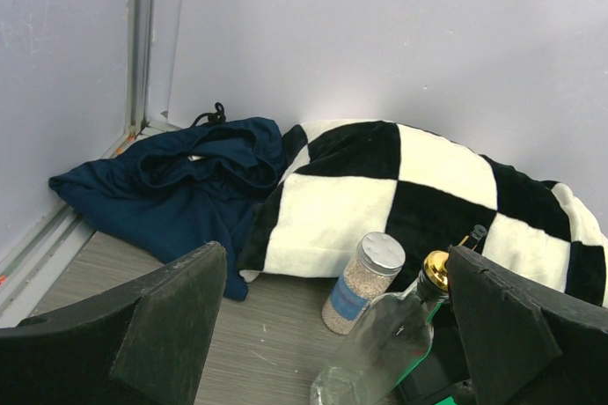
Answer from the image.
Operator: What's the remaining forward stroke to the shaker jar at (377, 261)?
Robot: 14.8 cm.
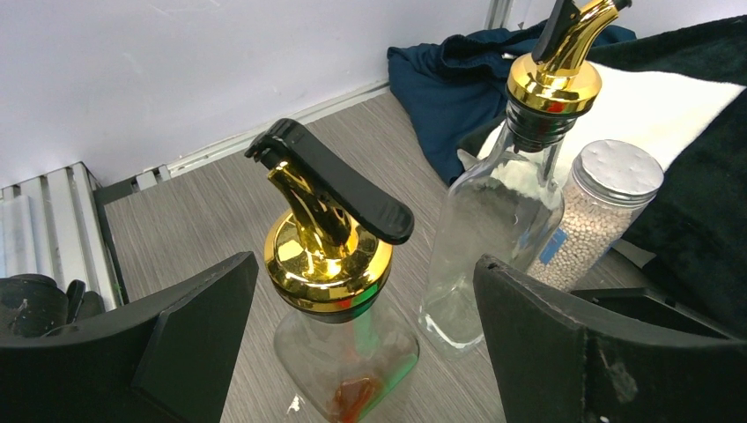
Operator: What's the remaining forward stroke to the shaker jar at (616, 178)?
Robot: 10.9 cm.
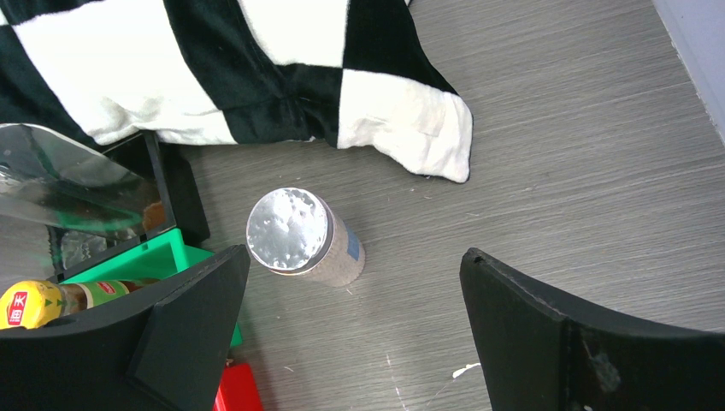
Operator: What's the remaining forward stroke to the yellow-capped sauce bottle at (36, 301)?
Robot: 1.2 cm.
